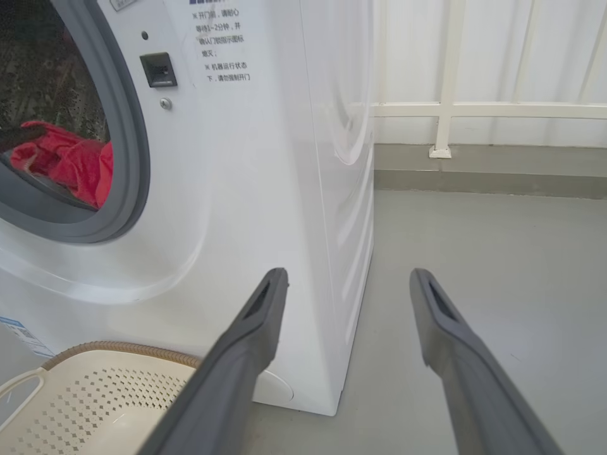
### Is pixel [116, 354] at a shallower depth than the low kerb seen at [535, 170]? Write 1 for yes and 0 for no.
1

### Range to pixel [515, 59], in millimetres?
Looks like 780 millimetres.

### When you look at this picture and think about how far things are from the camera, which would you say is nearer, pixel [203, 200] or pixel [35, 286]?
Pixel [203, 200] is in front.

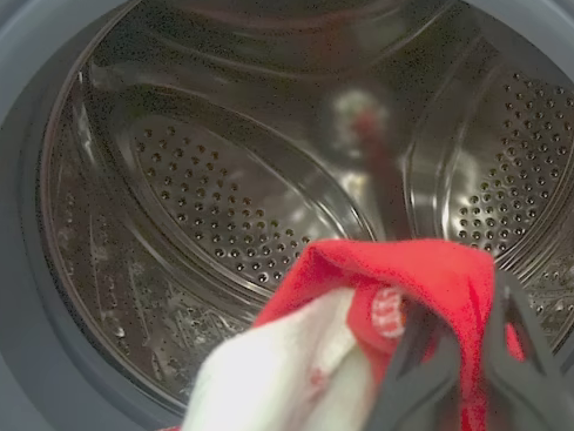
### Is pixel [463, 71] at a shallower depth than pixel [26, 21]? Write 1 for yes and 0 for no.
0

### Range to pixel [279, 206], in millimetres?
Looks like 609 millimetres.

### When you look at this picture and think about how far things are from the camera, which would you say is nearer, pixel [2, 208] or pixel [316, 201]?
Pixel [2, 208] is in front.

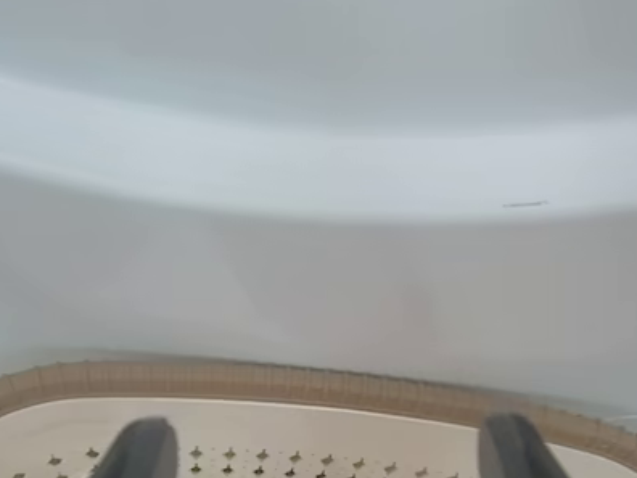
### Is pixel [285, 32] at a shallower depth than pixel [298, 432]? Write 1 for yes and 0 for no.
1

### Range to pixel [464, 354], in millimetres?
Looks like 261 millimetres.

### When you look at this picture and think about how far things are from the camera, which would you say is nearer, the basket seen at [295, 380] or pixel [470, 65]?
Pixel [470, 65] is in front.

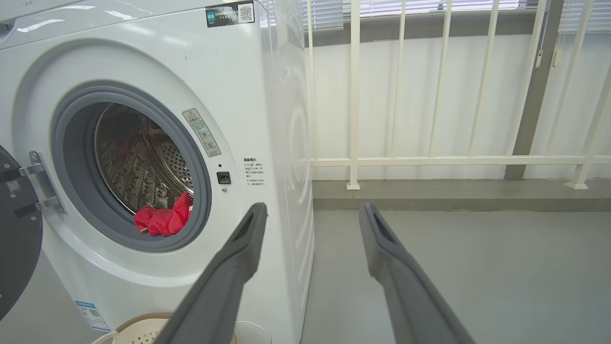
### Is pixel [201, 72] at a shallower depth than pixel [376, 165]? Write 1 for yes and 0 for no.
1

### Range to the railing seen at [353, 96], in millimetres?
Looks like 1046 millimetres.

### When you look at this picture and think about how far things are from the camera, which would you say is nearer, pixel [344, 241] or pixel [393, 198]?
Pixel [344, 241] is in front.

